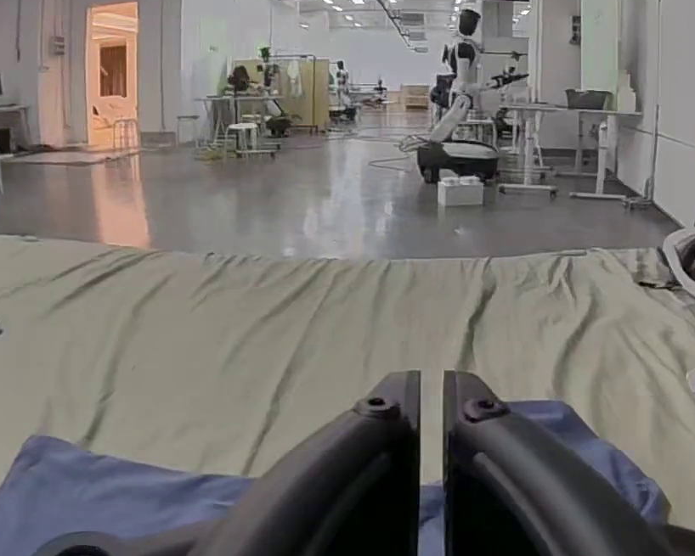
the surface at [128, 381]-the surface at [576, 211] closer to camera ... surface at [128, 381]
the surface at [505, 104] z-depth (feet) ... 12.7
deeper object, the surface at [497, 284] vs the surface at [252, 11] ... surface at [252, 11]
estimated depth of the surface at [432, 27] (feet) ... 20.4
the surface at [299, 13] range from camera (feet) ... 21.8
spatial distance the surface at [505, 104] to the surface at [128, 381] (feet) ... 13.2
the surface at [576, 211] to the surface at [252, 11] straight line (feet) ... 19.9
